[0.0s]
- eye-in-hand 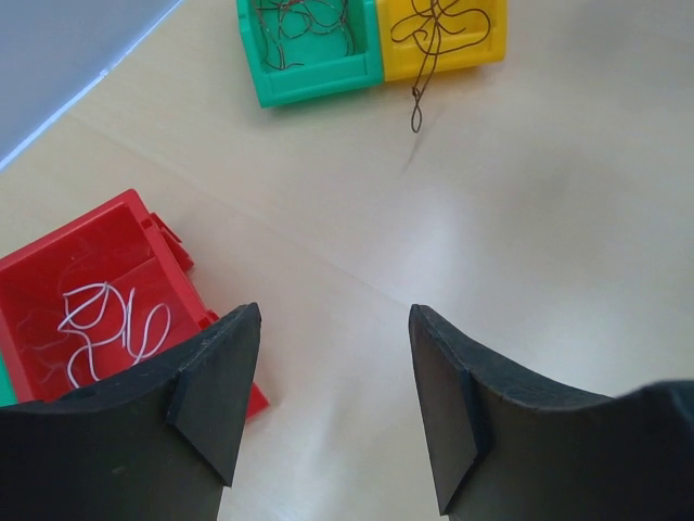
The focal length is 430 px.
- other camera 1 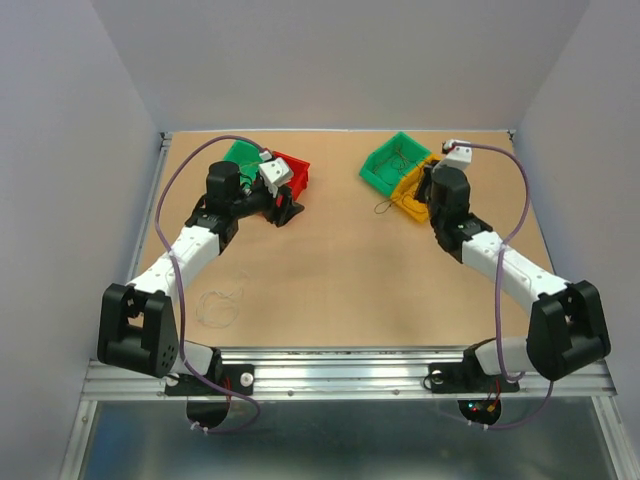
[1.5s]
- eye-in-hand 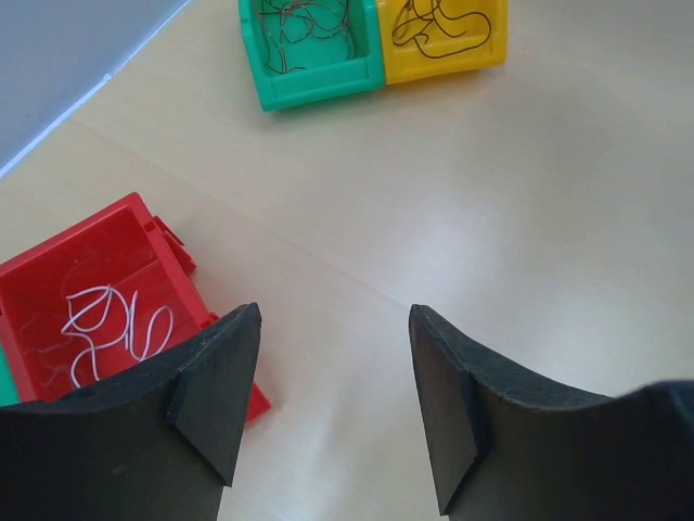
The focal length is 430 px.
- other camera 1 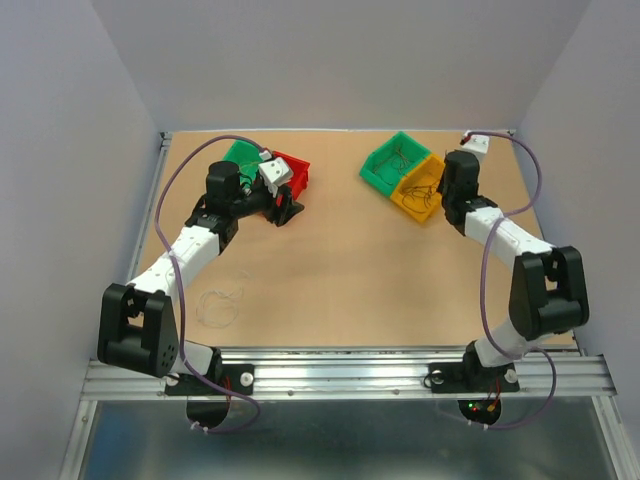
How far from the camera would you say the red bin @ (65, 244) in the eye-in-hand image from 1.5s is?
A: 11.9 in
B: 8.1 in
A
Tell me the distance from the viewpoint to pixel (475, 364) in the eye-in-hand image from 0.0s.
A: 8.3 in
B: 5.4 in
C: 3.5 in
C
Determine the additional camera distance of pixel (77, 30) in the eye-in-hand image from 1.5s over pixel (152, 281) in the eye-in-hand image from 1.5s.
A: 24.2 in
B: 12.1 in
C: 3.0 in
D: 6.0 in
C
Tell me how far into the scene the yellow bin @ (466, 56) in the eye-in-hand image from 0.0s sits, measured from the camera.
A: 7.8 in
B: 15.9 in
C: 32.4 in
B
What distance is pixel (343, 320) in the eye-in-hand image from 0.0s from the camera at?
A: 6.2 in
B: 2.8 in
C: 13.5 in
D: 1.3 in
C
